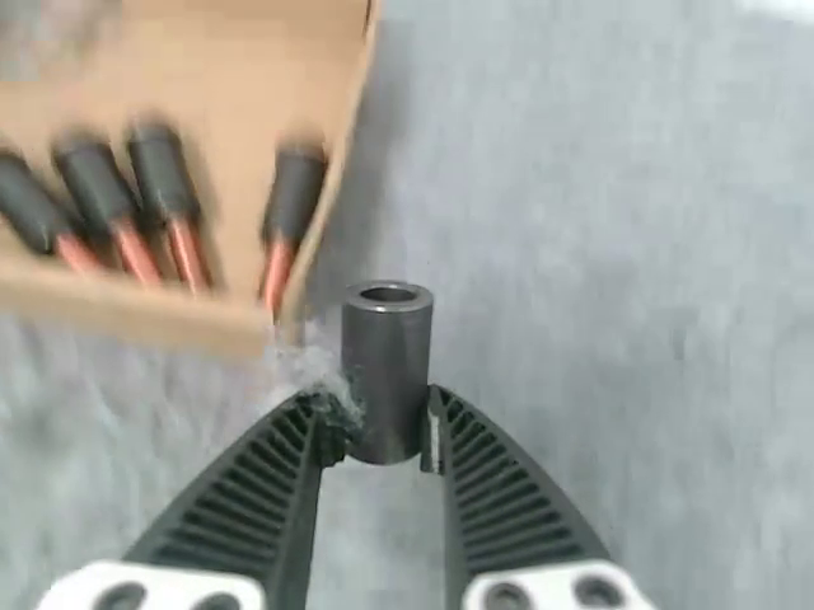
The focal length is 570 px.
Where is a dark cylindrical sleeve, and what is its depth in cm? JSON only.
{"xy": [386, 356], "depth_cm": 11.2}
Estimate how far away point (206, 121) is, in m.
0.245
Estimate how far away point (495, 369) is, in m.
0.213
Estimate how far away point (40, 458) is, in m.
0.175
